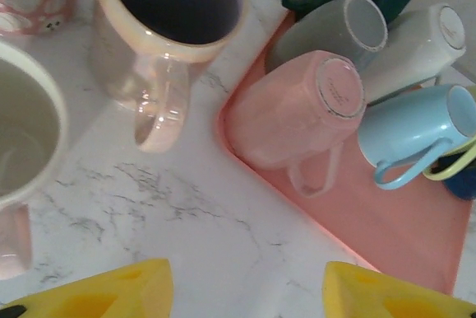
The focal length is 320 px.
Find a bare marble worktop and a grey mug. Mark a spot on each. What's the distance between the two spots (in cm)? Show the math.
Bare marble worktop: pixel (230, 219), depth: about 30.0 cm
Grey mug: pixel (337, 30), depth: about 26.5 cm
Gap across the image: about 18.4 cm
Depth gap = 30.0 - 26.5 = 3.5 cm
Straight-line distance = sqrt(gap across the image^2 + depth gap^2) = sqrt(18.4^2 + 3.5^2) = 18.7 cm
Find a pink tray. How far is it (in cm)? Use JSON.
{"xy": [395, 228], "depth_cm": 39.8}
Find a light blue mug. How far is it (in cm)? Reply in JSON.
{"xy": [402, 128], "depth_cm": 34.4}
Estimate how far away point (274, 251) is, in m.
0.316
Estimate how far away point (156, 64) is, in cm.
18.8
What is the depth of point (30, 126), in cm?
21.7
